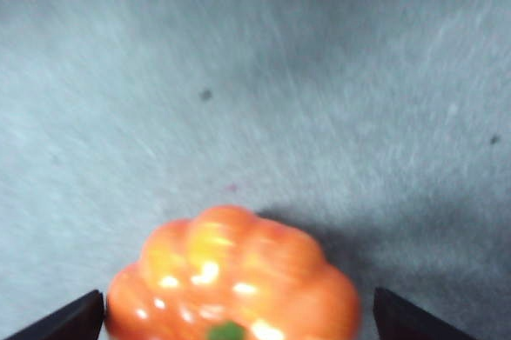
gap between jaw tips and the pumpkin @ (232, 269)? 0.021 m
